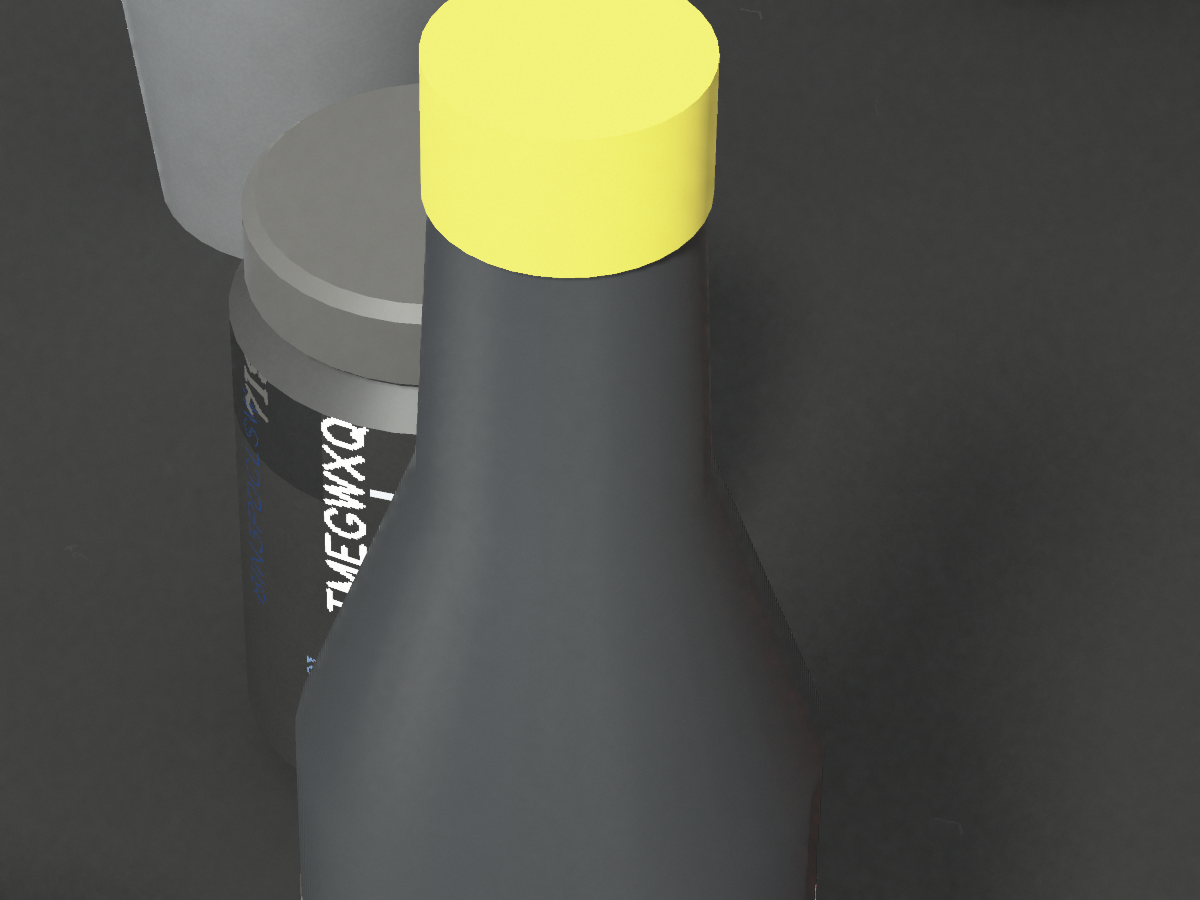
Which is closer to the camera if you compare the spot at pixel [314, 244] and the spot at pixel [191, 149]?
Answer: Going with the spot at pixel [314, 244].
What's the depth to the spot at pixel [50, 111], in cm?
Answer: I'd estimate 83.0 cm.
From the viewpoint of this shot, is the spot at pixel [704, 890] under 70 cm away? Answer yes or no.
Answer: Yes
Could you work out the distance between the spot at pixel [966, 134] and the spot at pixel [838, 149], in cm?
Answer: Best guess: 2.4 cm.
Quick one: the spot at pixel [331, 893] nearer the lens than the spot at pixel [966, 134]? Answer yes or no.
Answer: Yes
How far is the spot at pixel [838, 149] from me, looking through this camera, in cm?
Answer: Roughly 82.5 cm from the viewpoint.
